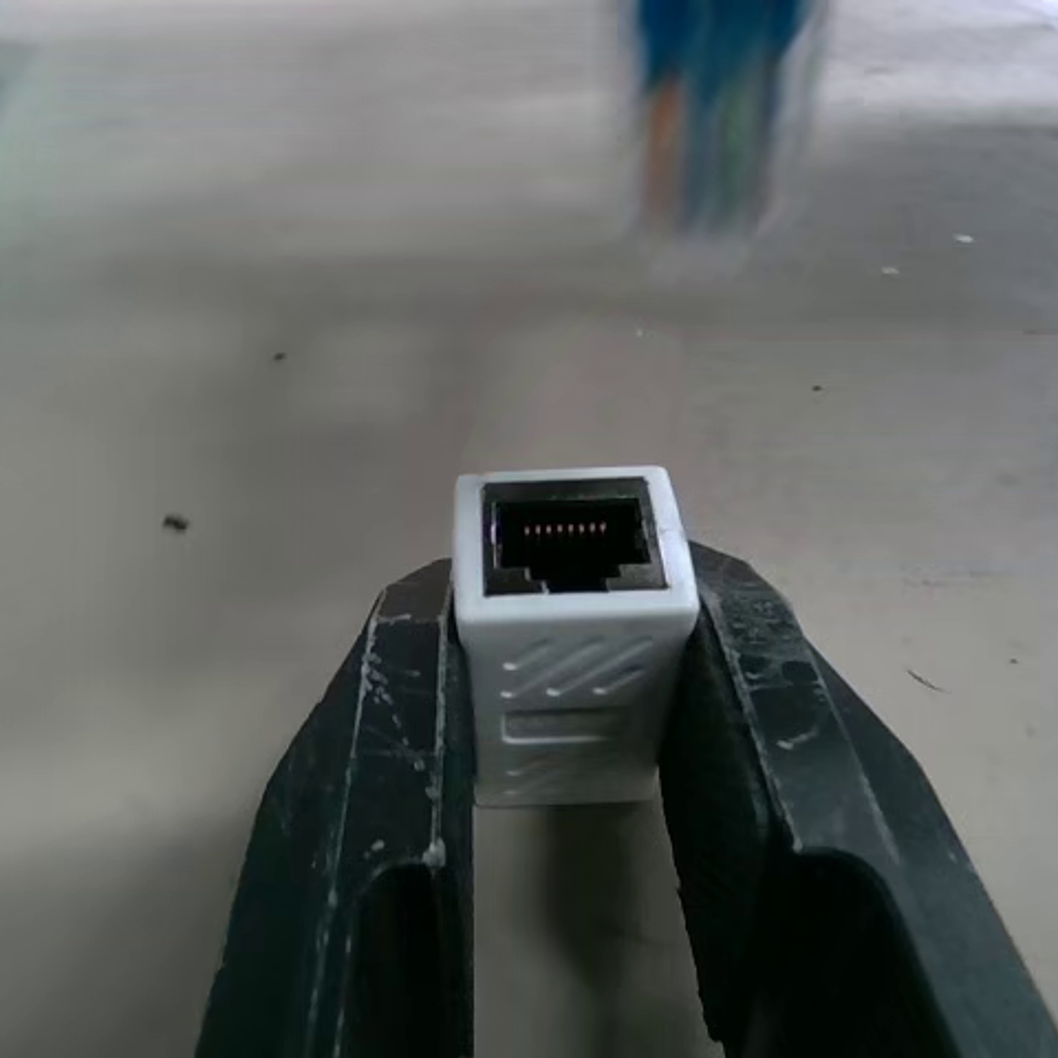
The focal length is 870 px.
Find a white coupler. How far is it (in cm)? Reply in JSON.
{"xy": [569, 629], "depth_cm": 7.6}
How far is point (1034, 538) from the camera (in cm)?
11.5
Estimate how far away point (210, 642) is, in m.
0.105
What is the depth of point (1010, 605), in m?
0.108
